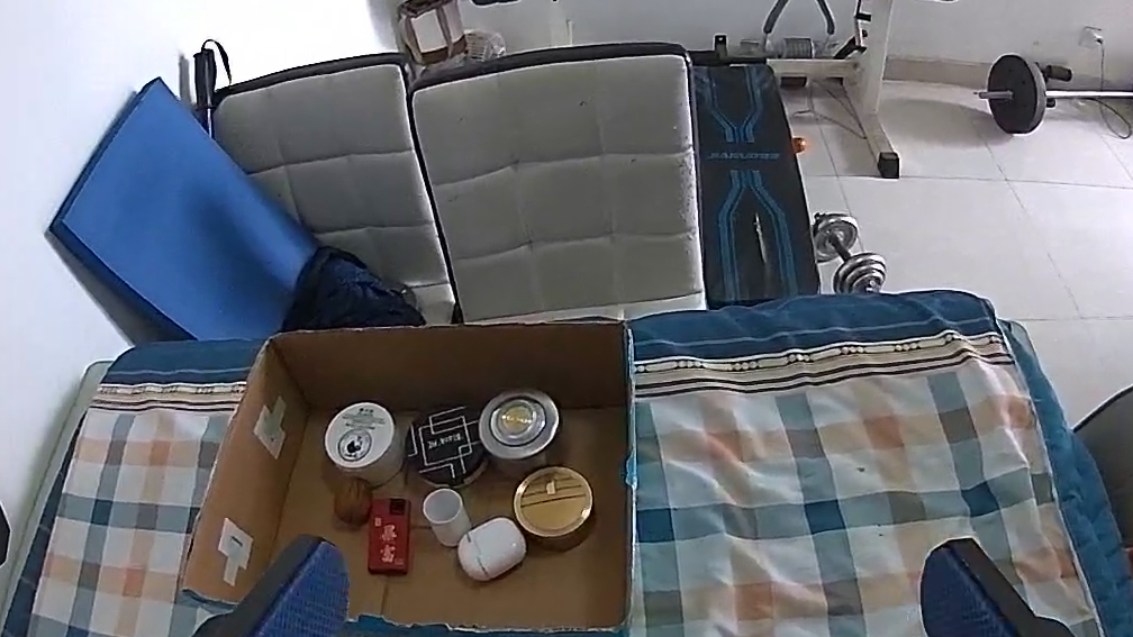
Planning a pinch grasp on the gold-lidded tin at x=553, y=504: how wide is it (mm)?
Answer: Approximately 70 mm.
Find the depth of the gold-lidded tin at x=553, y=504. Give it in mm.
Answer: Approximately 573 mm.
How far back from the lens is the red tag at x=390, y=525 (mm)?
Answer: Approximately 583 mm.
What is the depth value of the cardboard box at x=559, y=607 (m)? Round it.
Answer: Approximately 0.54 m.
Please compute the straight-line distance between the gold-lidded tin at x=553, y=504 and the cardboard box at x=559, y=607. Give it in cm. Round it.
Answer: Approximately 9 cm.
